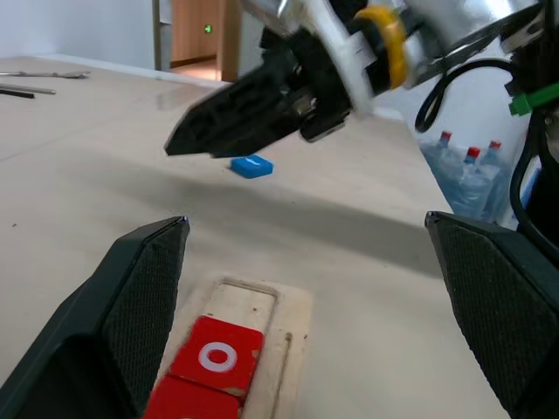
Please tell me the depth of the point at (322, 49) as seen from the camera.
Estimated at 186 millimeters.
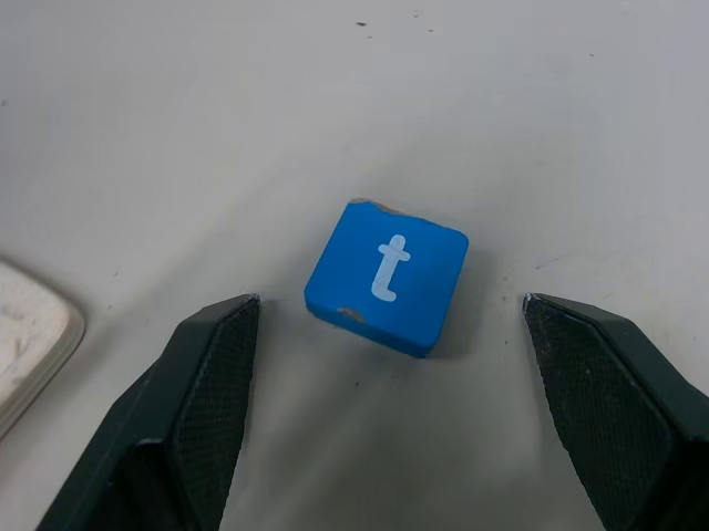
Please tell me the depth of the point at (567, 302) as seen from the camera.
Estimated at 91 millimeters.
